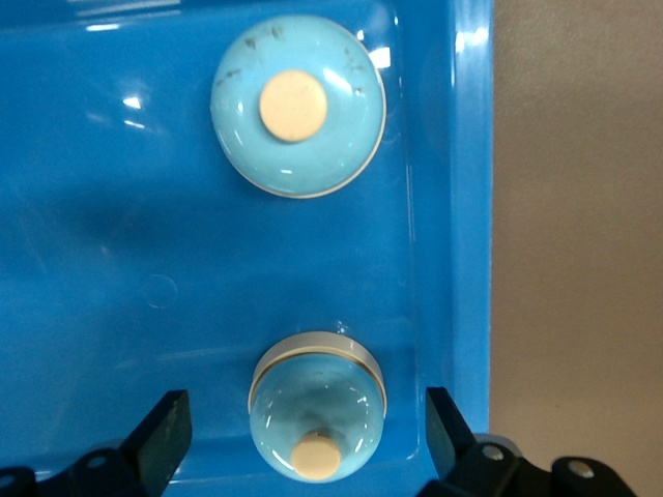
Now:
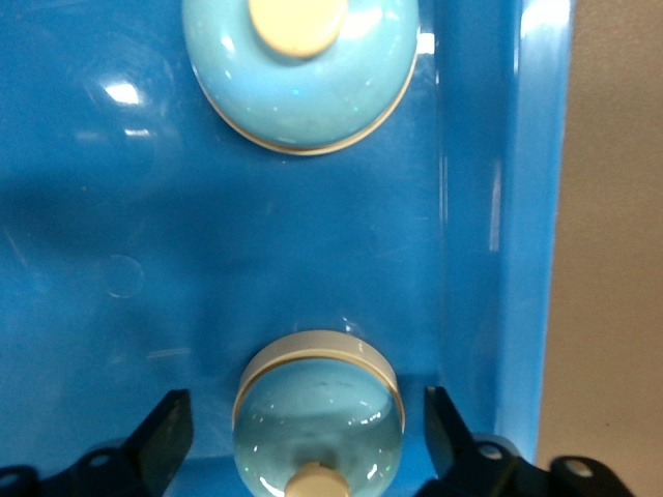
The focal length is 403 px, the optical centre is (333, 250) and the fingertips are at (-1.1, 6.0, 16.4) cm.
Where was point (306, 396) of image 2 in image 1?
[306, 383]
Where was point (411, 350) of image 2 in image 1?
[393, 342]
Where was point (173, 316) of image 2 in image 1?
[198, 322]
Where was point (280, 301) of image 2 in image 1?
[286, 309]
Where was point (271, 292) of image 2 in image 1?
[278, 301]
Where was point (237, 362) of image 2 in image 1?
[251, 358]
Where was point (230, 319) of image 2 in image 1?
[245, 323]
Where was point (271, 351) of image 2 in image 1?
[279, 348]
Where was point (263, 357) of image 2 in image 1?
[273, 353]
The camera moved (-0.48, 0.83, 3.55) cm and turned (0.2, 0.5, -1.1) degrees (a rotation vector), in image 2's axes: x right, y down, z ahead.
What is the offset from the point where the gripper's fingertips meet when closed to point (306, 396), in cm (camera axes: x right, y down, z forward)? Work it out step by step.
Same point in image 1: (306, 383)
Lens distortion: small
Corrected for the turn = (306, 383) rotated by (-0.2, -0.5, 1.1) degrees = (300, 384)
Parallax in y = 384 - 396 = -12 px
Pixels from centre = 384 - 250 = 134 px
Depth = (focal length × move down - pixels from centre × move ahead) / parallax = (403 × 0.83 - 134 × 3.55) / (-12) = (334.49 - 475.7) / (-12) = -141.21 / (-12) = 11.8 cm
Right of the camera = (x - centre x) × depth / focal length = (306 - 333) × 11.8 / 403 = -0.8 cm
Down from the camera = (y - centre y) × depth / focal length = (396 - 250) × 11.8 / 403 = 4.3 cm
Offset = (right, down, depth) - fingertips = (-0.8, 4.3, 11.8) - (-1.1, 6.0, 16.4) = (0.3, -1.7, -4.6) cm
Between the fingers? no
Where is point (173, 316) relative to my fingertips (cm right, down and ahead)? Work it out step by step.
Same point in image 1: (198, 322)
Lens distortion: small
Corrected for the turn = (198, 322) rotated by (-0.2, -0.5, 1.1) degrees = (193, 321)
Parallax in x = 193 - 173 = 20 px
Pixels from centre = 193 - 333 = -140 px
Depth = (focal length × move right - pixels from centre × move ahead) / parallax = (403 × (-0.48) - (-140) × 3.55) / 20 = (-193.44 - (-497)) / 20 = 303.56 / 20 = 15.2 cm
Right of the camera = (x - centre x) × depth / focal length = (173 - 333) × 15.2 / 403 = -6.0 cm
Down from the camera = (y - centre y) × depth / focal length = (316 - 250) × 15.2 / 403 = 2.5 cm
Offset = (right, down, depth) - fingertips = (-6.0, 2.5, 15.2) - (-1.1, 6.0, 16.4) = (-4.9, -3.5, -1.2) cm
Between the fingers? no
